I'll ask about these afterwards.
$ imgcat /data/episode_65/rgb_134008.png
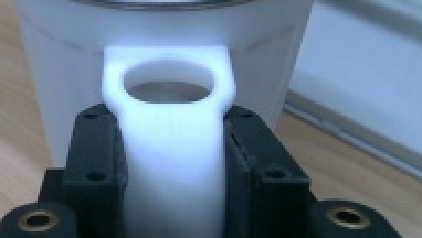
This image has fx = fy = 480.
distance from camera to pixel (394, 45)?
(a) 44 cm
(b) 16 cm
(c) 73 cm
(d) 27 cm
(d) 27 cm
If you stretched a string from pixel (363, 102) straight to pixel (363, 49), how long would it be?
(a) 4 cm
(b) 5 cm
(a) 4 cm
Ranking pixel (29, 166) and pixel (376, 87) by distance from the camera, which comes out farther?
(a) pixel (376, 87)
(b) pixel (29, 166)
(a) pixel (376, 87)
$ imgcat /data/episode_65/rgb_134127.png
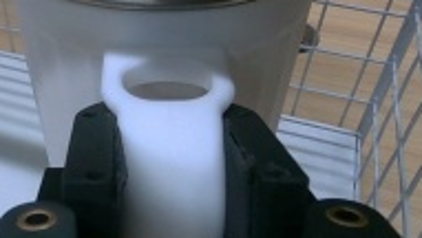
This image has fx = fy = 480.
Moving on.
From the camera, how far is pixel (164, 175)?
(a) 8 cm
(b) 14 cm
(a) 8 cm
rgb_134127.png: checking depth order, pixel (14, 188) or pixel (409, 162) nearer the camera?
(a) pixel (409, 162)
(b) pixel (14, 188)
(b) pixel (14, 188)
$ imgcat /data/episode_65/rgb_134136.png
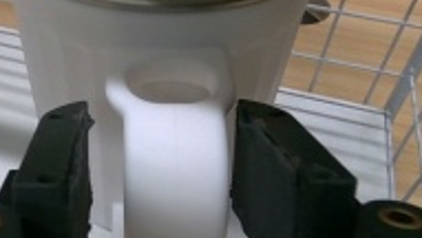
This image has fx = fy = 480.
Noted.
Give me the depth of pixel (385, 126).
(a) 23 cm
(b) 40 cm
(a) 23 cm
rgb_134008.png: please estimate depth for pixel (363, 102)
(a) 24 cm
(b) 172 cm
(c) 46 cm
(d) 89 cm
(a) 24 cm
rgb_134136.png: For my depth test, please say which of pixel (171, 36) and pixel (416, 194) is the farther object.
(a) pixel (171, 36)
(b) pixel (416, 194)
(b) pixel (416, 194)
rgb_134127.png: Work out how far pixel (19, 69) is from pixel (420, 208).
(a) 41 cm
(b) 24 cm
(b) 24 cm
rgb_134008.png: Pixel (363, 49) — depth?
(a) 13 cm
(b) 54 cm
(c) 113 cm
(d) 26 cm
(d) 26 cm
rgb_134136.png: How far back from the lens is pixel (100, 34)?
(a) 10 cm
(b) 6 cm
(a) 10 cm
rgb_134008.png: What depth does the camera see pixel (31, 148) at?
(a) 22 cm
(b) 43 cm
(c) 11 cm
(a) 22 cm
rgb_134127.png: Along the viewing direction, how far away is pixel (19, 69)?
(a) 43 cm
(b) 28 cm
(b) 28 cm
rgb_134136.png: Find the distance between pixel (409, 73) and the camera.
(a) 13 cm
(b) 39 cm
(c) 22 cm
(c) 22 cm
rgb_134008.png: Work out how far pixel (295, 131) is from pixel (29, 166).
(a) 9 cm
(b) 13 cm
(b) 13 cm
